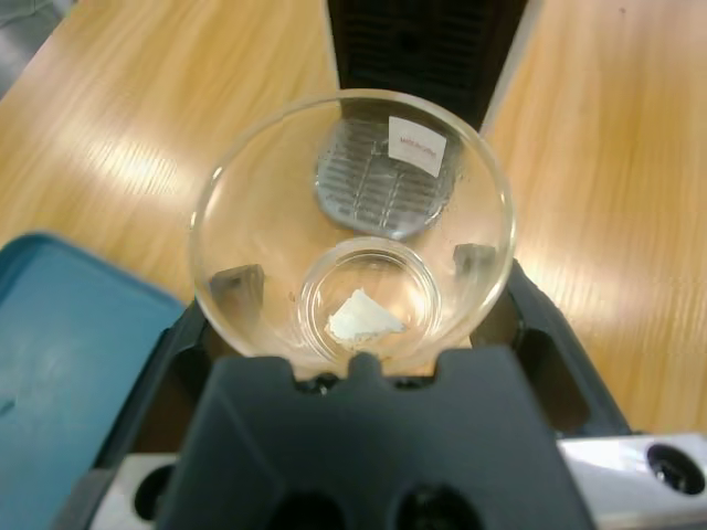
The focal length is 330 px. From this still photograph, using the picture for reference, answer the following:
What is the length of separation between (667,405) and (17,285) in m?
0.422

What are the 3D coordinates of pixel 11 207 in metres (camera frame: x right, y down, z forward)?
(-0.273, -0.062, 0.248)

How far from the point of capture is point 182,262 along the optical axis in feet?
0.735

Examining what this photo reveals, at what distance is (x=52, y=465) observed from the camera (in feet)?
0.630

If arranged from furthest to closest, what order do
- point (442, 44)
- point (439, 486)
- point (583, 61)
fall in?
point (583, 61)
point (442, 44)
point (439, 486)

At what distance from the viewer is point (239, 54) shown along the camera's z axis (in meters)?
0.271

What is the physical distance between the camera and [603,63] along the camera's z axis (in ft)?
0.796

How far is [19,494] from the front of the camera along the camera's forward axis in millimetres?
189

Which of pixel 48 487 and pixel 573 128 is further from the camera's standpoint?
pixel 573 128

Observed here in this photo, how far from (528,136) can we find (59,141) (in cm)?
36.6

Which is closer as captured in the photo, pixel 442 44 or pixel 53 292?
pixel 442 44

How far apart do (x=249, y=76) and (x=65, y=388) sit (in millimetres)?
260

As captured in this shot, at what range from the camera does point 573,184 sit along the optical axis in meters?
0.218

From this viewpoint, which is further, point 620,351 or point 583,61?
point 583,61

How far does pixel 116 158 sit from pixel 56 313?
0.403ft

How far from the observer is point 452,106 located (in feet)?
0.607

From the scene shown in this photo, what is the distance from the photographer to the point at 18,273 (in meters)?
0.228

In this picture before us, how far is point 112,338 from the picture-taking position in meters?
0.211

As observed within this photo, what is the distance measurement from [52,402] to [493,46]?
318 millimetres

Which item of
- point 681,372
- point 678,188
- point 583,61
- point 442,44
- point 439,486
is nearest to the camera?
point 439,486

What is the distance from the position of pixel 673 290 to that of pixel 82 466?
1.213ft

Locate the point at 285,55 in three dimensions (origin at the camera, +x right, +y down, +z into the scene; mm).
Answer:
(-62, -188, 267)

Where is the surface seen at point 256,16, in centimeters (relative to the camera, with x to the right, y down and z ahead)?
(-9.0, -23.5, 28.2)
